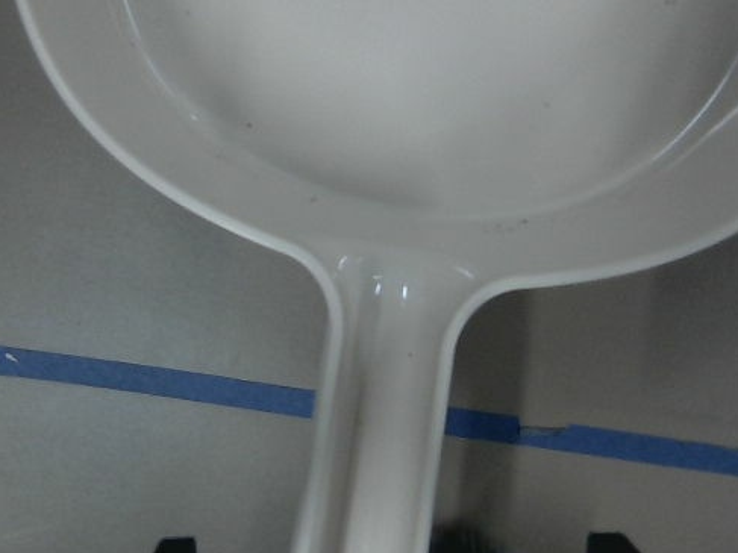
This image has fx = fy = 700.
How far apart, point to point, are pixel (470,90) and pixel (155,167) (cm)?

10.4 cm

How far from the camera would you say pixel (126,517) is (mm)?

235 mm, roughly.

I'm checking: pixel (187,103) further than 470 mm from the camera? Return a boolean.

False

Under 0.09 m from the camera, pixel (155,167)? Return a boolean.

False

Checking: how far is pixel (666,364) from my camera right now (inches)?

It's about 9.1 in away.

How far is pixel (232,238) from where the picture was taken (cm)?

Pixel (232,238) sits about 22.5 cm away.

